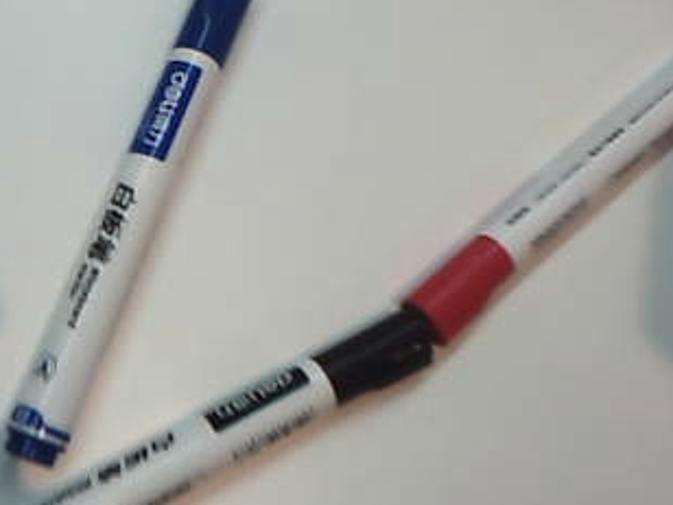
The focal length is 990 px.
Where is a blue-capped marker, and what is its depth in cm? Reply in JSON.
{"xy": [81, 322], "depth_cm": 24.6}
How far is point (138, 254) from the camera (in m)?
0.254
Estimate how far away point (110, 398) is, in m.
0.254
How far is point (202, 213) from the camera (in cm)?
27.0
